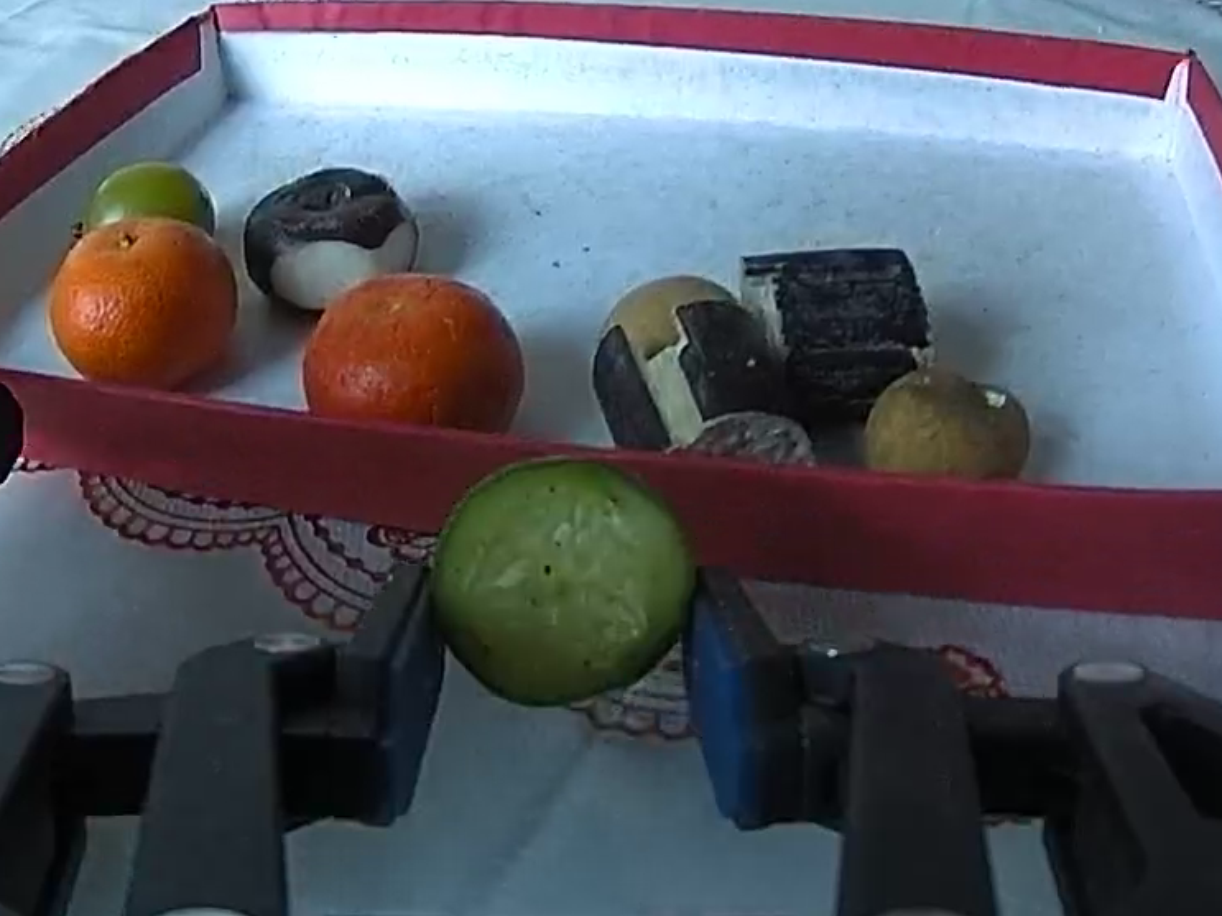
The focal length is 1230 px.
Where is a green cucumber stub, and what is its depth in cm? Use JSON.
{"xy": [564, 574], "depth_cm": 13.2}
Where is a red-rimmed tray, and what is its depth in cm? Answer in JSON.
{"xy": [1076, 204], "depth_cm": 31.5}
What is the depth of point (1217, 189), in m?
0.286
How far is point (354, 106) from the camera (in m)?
0.394
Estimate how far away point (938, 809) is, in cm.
6.9
